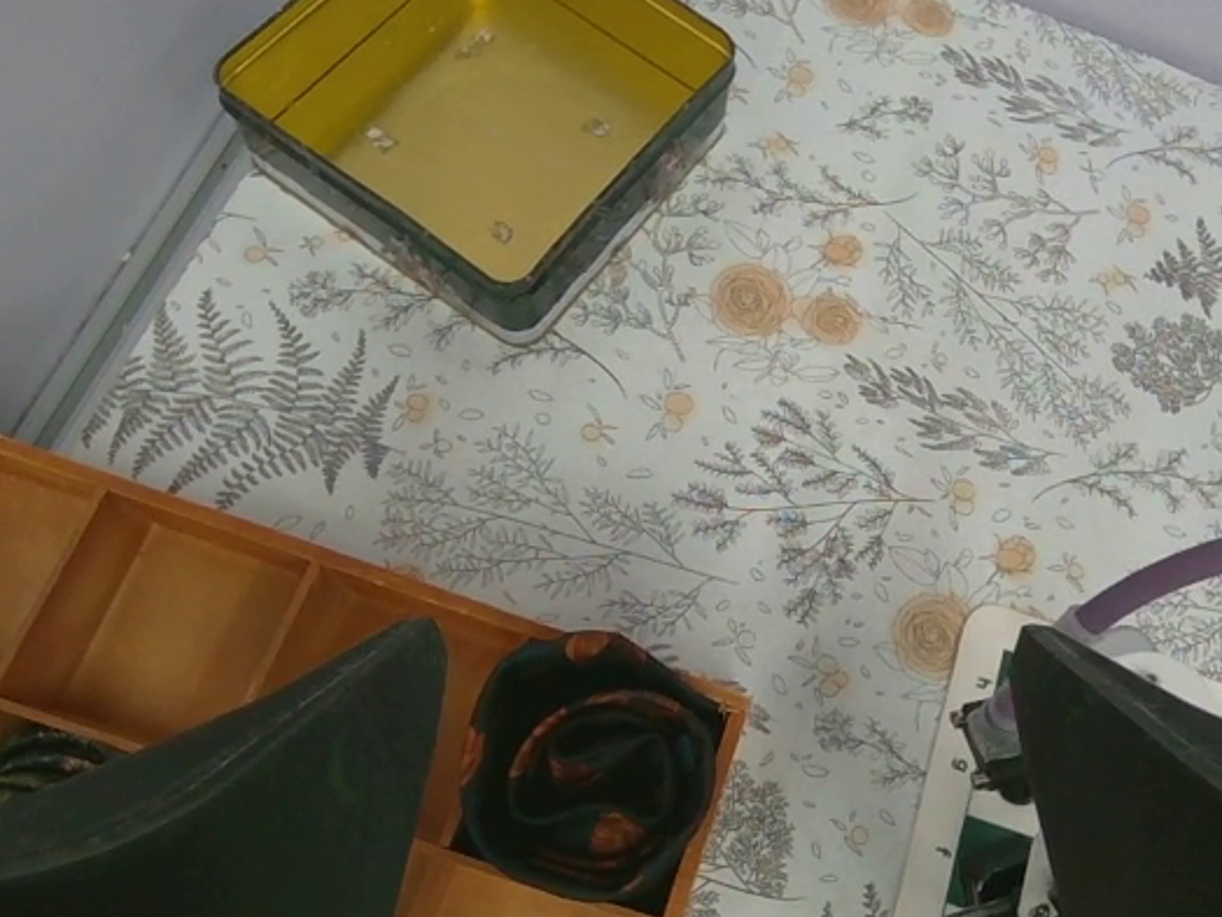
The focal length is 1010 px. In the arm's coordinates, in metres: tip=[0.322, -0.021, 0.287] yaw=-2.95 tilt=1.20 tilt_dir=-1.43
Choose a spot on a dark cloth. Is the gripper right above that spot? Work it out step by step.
Dark cloth: pixel (586, 771)
Where the gripper would land: (653, 771)
Error right in the picture ~ -0.025 m
Error up in the picture ~ 0.000 m
Picture right, in the arm's axes = (cos(yaw), sin(yaw)) = (cos(-2.95), sin(-2.95)) = (-0.982, -0.190)
Picture up, in the arm's axes = (-sin(yaw), cos(yaw)) = (0.190, -0.982)
Move = error right * picture right + error up * picture up = -0.025 * (-0.982, -0.190) + 0.000 * (0.190, -0.982) = (0.025, 0.005) m
Goal = tip + move = (0.322, -0.021) + (0.025, 0.005) = (0.347, -0.016) m
Distance to move = sqrt(0.025**2 + 0.005**2) = 0.025 m
Lined up (within 0.02 m)? 0.025 >= 0.02, so no
